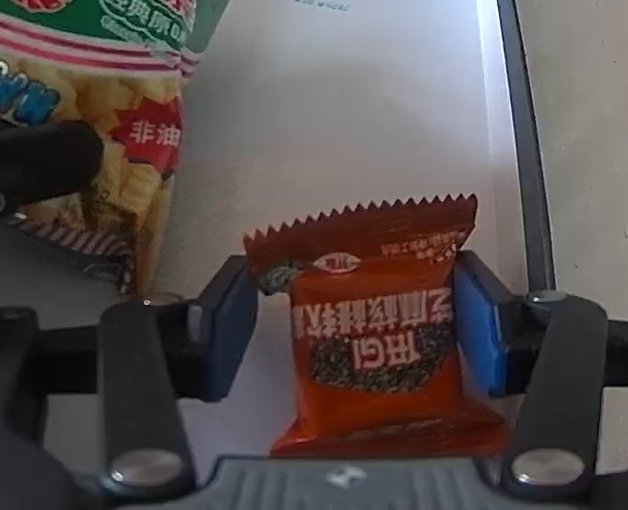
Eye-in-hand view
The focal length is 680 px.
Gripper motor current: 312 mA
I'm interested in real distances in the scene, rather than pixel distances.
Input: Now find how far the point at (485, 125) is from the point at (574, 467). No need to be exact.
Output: I get 17 centimetres.
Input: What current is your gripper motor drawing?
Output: 312 mA
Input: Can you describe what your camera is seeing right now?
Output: My gripper's two blue-padded fingers are on either side of a small orange-red snack packet on a white surface, with a colorful snack bag at the upper left.
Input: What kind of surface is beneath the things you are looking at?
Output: They are on a smooth white surface with a dark edge, which looks like a tray.
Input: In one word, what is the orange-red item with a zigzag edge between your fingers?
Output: Packet
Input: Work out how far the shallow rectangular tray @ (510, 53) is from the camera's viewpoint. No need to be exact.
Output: The depth is 19 centimetres.
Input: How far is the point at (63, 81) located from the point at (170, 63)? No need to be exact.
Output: Roughly 3 centimetres in a straight line.
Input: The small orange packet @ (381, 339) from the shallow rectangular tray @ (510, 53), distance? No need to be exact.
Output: It's about 11 centimetres.
